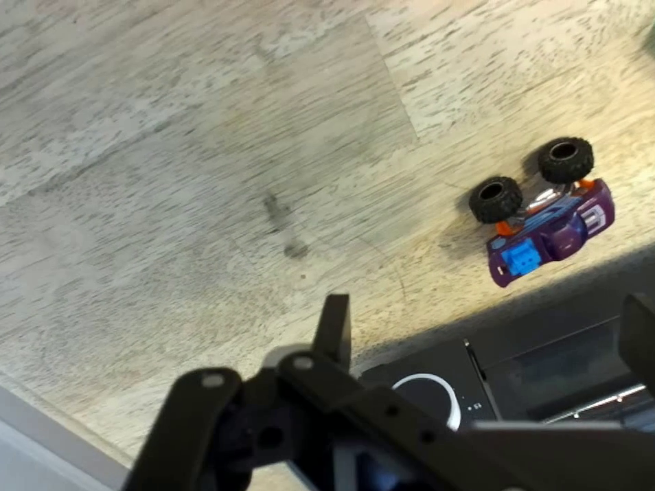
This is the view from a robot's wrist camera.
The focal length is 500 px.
Q: Judging by the image, how wide do you think the black wheel at (497,198) is, in centimeters?
A: 2.8 centimeters
